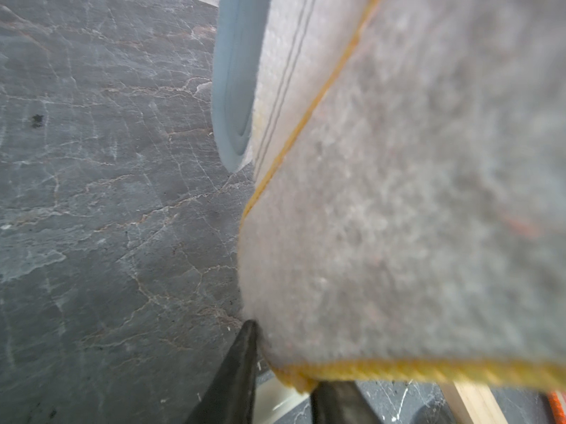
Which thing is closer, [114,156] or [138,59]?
[114,156]

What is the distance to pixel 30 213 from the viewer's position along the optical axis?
11.0 cm

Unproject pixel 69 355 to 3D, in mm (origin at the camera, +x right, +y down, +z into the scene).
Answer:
(-85, 53, 97)

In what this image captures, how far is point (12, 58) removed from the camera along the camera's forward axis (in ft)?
0.45

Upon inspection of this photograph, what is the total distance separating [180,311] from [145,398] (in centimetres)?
3.2

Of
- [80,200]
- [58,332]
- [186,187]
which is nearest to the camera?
[58,332]

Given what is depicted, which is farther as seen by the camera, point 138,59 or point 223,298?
point 138,59

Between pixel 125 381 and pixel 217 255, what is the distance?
0.203 feet

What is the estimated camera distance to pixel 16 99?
128 mm

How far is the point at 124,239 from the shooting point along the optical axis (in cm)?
12.1

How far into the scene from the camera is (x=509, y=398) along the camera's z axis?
17.9 cm

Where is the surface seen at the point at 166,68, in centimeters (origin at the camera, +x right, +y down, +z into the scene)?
(-9.1, -10.5, 18.1)

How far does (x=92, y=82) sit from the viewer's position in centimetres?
15.1

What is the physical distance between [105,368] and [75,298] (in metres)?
0.03

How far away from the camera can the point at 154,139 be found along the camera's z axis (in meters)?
0.15

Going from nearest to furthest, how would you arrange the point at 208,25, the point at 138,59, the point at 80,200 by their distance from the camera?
the point at 80,200 < the point at 138,59 < the point at 208,25

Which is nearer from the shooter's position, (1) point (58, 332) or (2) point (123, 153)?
(1) point (58, 332)

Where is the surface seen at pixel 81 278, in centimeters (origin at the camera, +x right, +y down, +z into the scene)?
(-9.0, 2.8, 10.8)

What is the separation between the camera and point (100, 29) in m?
0.17

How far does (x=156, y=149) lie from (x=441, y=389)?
233 millimetres

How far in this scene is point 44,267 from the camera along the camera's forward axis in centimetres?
10.4

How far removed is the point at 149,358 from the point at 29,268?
6.2cm

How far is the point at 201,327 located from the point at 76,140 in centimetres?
11.8
